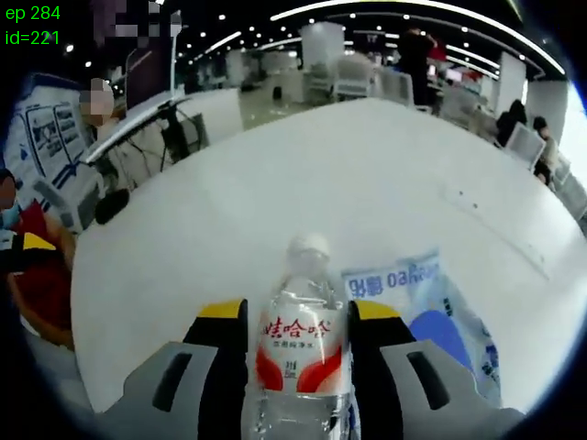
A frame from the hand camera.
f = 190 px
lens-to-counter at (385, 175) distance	0.269m
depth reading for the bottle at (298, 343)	0.079m
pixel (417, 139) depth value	0.378m
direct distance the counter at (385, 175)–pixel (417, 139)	0.229m
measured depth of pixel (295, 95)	3.501m
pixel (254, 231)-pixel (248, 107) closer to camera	pixel (254, 231)
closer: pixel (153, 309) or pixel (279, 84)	pixel (153, 309)
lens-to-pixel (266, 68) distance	3.648m
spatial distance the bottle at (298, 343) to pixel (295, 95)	4.297m
